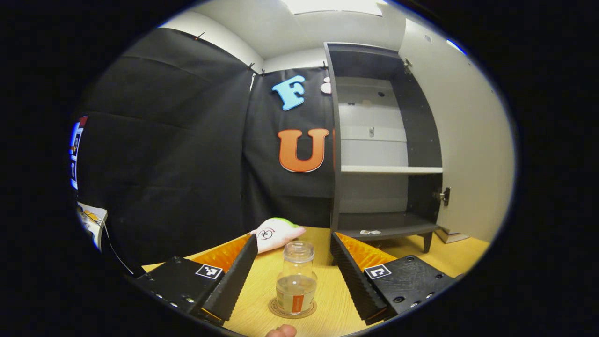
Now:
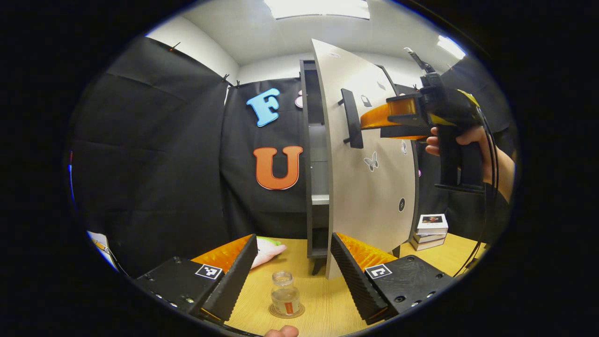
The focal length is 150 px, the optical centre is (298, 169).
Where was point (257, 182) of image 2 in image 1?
[280, 164]
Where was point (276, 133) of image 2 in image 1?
[302, 117]
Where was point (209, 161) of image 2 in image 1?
[232, 141]
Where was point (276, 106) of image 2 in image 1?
[301, 91]
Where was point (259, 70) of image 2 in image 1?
[284, 61]
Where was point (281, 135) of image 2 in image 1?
[307, 118]
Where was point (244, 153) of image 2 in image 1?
[268, 135]
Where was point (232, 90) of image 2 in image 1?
[258, 78]
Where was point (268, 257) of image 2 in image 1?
[284, 241]
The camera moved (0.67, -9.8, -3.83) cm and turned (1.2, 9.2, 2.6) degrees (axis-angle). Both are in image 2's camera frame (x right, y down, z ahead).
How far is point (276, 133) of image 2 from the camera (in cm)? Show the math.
Match in image 1: (302, 117)
Lens distortion: too large to triangulate
Depth by eye ~ 93.7 cm
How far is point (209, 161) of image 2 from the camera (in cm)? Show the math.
Match in image 1: (232, 141)
Lens distortion: too large to triangulate
Depth by eye ~ 79.7 cm
